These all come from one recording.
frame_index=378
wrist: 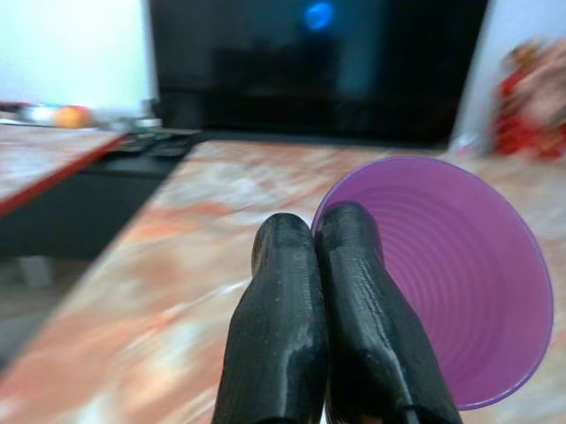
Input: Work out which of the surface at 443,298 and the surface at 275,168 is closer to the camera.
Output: Closer: the surface at 443,298
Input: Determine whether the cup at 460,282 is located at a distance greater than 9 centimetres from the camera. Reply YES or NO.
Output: YES
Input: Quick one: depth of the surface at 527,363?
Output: 10.2 centimetres from the camera.
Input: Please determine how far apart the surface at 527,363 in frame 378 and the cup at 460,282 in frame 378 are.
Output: That's roughly 3.5 centimetres.
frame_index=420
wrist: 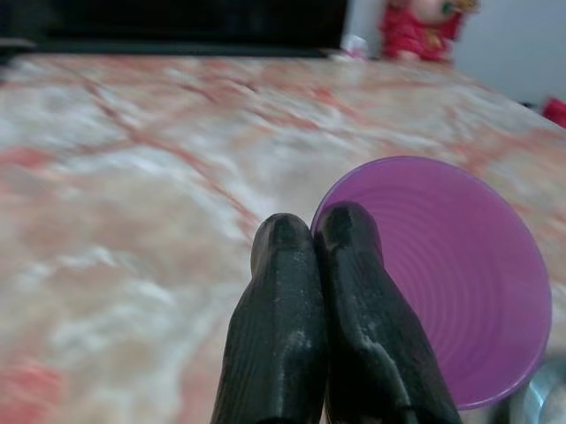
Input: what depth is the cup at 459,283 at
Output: Close to 13.2 centimetres.
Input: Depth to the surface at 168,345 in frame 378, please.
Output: It's about 27.9 centimetres away.
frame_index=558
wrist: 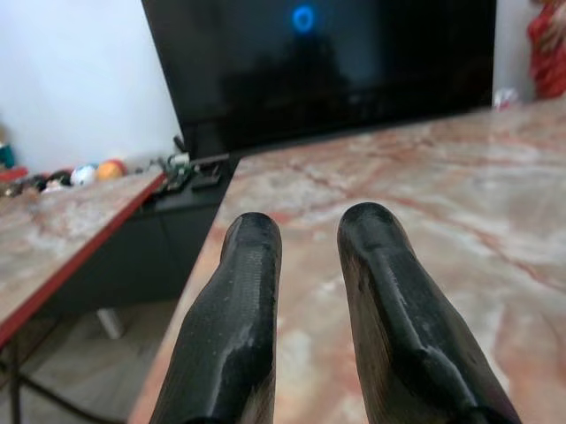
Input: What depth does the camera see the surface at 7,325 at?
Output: Maybe 37.6 centimetres.
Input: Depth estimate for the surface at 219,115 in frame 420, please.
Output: Estimated at 50.1 centimetres.
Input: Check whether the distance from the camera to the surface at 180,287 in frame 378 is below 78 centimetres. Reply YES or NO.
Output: YES
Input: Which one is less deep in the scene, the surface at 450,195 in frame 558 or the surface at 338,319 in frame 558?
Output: The surface at 338,319 in frame 558 is closer.
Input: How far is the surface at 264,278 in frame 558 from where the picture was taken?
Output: Roughly 7.1 centimetres.
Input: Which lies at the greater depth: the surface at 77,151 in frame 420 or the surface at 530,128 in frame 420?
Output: I'd go with the surface at 530,128 in frame 420.
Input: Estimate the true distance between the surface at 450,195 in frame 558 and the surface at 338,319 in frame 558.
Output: About 25.5 centimetres, straight-line.
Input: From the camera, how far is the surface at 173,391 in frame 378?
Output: The depth is 24.3 centimetres.
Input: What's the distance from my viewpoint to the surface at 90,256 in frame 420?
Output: Depth: 28.0 centimetres.
